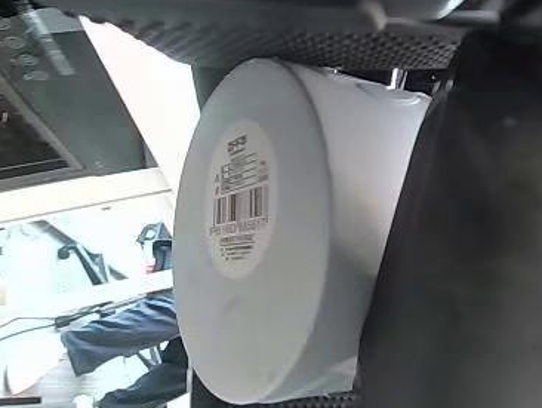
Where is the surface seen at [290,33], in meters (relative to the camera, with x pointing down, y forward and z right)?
(-0.028, 0.071, 0.003)

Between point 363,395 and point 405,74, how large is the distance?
6.5cm

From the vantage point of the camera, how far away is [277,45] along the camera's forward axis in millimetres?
79

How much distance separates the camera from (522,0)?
0.05 metres

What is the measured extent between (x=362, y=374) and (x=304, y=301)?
0.046 ft

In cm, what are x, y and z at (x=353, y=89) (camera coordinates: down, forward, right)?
(-2.1, 7.9, 1.5)

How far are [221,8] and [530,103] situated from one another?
0.04 meters

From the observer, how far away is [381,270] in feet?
0.22

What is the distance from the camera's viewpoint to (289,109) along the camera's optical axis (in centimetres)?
7.7

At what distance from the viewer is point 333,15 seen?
0.182 ft

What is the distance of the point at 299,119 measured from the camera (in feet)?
0.25

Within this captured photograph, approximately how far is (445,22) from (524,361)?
46 millimetres

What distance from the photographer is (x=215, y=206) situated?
0.09 metres

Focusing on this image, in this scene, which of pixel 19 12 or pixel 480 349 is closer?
pixel 480 349

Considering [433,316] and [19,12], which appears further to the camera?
[19,12]

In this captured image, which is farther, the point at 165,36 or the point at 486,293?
the point at 165,36

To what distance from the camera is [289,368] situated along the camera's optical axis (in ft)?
0.24

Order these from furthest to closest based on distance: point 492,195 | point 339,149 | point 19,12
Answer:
point 19,12 > point 339,149 > point 492,195

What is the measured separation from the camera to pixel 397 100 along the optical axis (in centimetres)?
8.2

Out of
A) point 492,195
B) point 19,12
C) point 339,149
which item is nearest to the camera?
point 492,195

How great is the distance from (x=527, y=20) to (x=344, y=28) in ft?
0.08

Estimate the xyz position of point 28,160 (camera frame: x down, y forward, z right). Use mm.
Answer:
(-63, 685, -342)
